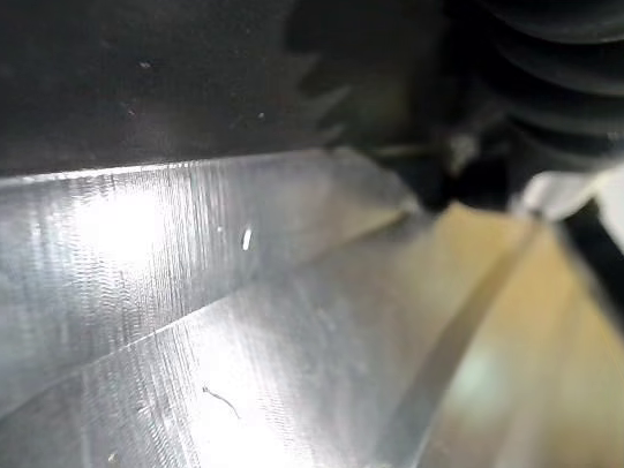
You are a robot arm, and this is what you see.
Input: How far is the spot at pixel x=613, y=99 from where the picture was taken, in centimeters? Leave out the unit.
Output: 6.5
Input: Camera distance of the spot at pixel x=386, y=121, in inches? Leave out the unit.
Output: 3.4
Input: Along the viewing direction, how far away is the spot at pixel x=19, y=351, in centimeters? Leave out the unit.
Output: 4.3
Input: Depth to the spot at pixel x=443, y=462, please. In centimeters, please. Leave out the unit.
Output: 9.0
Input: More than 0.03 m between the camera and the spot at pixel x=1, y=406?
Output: yes
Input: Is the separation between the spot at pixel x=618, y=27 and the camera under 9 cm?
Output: yes
